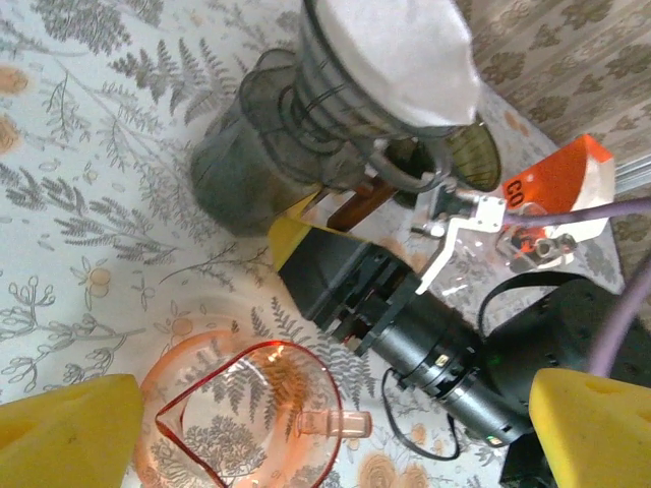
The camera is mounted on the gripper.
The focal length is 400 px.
Input: Which one is closer to the lens, the orange jug at x=255, y=417 or the smoky dripper at x=296, y=113, in this image?
Output: The smoky dripper.
Input: From the camera's point of view, is the spot at x=296, y=327 more than 16 cm away?
Output: Yes.
Input: What's the z-distance of the spot at x=105, y=382 from the camera?
Output: About 8.4 cm.
Input: Estimate how far from the lens the spot at x=78, y=453 is.
Output: About 7.2 cm.
Input: Could you check if the spot at x=134, y=242 is closer to the camera than 60 cm?
Output: Yes.
